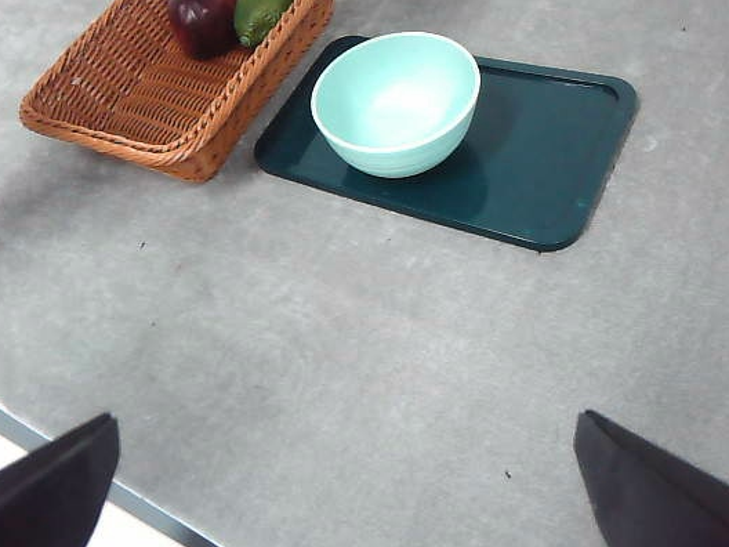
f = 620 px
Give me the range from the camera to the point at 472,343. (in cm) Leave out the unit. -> 39
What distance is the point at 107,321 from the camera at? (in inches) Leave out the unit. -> 18
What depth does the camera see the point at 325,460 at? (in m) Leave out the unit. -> 0.37
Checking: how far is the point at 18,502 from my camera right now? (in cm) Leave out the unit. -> 9
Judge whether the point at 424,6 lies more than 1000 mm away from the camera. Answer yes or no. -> No
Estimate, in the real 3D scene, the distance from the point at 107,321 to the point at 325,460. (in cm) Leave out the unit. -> 20
